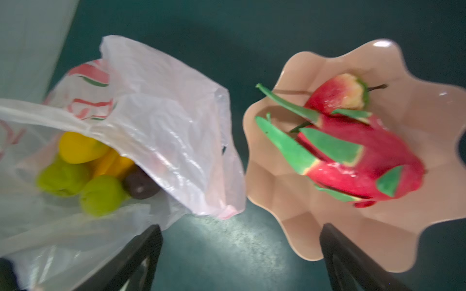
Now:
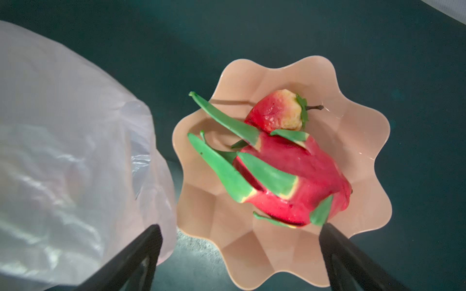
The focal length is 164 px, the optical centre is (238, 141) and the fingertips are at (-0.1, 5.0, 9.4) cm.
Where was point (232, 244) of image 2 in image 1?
[292, 219]
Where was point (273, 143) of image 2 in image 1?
[334, 121]
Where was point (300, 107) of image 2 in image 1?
[361, 88]
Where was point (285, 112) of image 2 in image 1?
[346, 93]
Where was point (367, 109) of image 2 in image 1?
[439, 86]
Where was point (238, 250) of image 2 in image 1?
[297, 225]
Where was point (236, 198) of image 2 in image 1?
[298, 170]
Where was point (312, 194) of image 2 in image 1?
[378, 164]
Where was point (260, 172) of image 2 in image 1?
[323, 143]
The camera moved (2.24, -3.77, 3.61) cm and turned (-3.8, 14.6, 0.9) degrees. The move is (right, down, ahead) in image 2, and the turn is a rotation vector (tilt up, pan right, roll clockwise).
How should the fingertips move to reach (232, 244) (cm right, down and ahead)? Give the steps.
Same point in image 1: (292, 219)
Lens distortion: small
Corrected for the turn = (292, 219) rotated by (3.8, -14.6, -0.9) degrees = (249, 202)
Disparity in y = 202 - 244 = -42 px
Pixels from centre = 202 - 141 = 61 px
Depth = (focal length × move down - pixels from centre × move ahead) / disparity = (164 × (-3.77) - 61 × 3.61) / (-42) = (-618.28 - 220.21) / (-42) = -838.49 / (-42) = 20.0 cm
Right of the camera ≈ -0.7 cm
Down from the camera ≈ 11.8 cm
Offset = (right, down, depth) - fingertips = (-0.7, 11.8, 20.0) - (-0.1, 5.0, 9.4) = (-0.6, 6.8, 10.6) cm
Between the fingers? no
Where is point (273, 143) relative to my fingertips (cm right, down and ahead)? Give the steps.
Same point in image 1: (334, 121)
Lens distortion: small
Corrected for the turn = (334, 121) rotated by (3.8, -14.6, -0.9) degrees = (284, 111)
Disparity in y = 111 - 143 = -32 px
Pixels from centre = 111 - 141 = -30 px
Depth = (focal length × move down - pixels from centre × move ahead) / disparity = (164 × (-3.77) - (-30) × 3.61) / (-32) = (-618.28 - (-108.3)) / (-32) = -509.98 / (-32) = 15.9 cm
Right of the camera = (x - centre x) × depth / focal length = (273 - 238) × 15.9 / 164 = 3.4 cm
Down from the camera = (y - centre y) × depth / focal length = (143 - 141) × 15.9 / 164 = 0.2 cm
Offset = (right, down, depth) - fingertips = (3.4, 0.2, 15.9) - (-0.1, 5.0, 9.4) = (3.5, -4.8, 6.5) cm
Between the fingers? no
